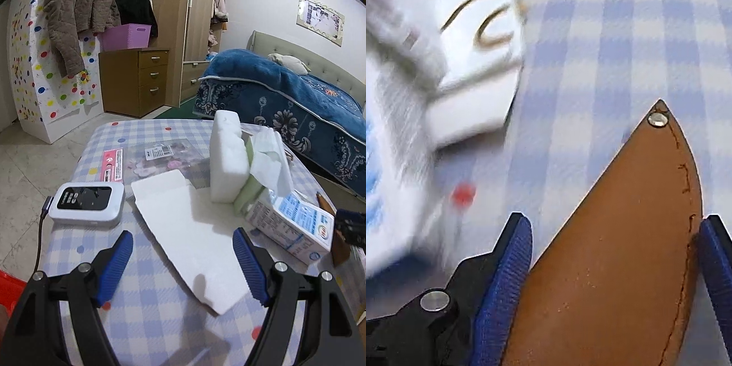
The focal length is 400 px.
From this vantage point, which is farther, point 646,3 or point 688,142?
point 646,3

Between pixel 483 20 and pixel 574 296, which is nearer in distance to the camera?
pixel 574 296

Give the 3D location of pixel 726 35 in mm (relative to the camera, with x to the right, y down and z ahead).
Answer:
(85, -70, 168)

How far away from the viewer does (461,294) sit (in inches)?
3.51

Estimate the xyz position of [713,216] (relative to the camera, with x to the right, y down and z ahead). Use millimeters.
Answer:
(48, 11, 111)

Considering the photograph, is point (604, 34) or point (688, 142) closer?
point (688, 142)

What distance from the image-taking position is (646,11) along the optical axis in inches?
7.08

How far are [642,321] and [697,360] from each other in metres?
0.024

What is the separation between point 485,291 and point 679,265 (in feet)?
0.201

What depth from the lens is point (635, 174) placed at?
0.133 metres

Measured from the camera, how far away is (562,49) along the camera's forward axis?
17.8 centimetres

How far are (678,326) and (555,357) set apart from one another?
0.121 feet

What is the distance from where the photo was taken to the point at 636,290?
0.374 ft

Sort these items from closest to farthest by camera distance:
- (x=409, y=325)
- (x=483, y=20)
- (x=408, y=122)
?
1. (x=409, y=325)
2. (x=408, y=122)
3. (x=483, y=20)

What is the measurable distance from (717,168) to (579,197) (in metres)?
0.052

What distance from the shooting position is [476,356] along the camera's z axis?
0.073 metres

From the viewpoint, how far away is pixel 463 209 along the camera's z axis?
149 millimetres

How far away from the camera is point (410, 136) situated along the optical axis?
0.427 ft

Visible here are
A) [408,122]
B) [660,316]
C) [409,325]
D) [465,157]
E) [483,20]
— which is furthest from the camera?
[483,20]

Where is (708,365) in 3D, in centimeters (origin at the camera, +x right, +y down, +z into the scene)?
(4.7, 5.9, 10.8)

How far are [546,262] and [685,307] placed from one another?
0.146 feet

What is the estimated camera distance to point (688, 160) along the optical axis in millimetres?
134
